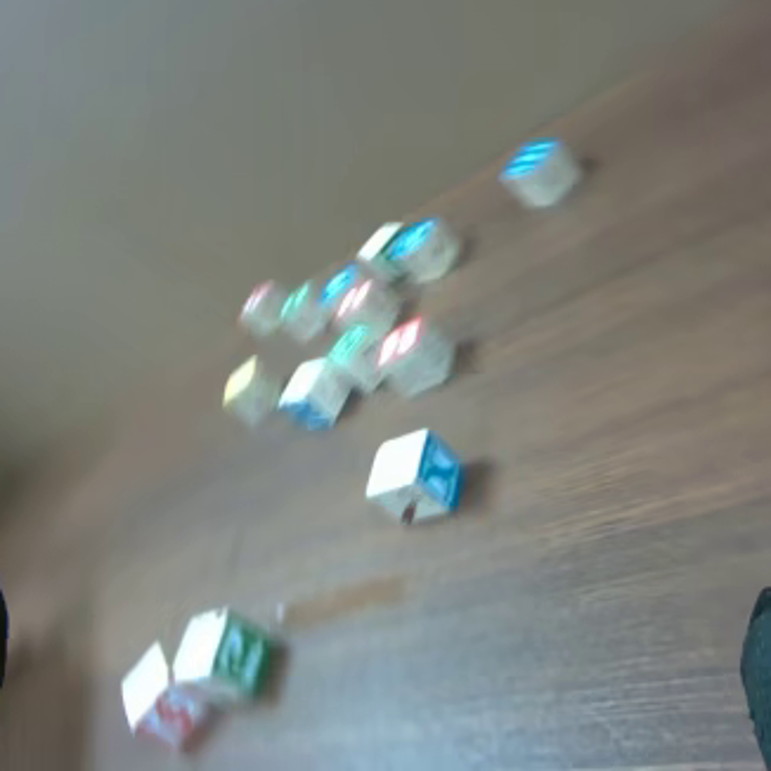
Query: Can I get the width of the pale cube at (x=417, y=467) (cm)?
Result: 4.5 cm
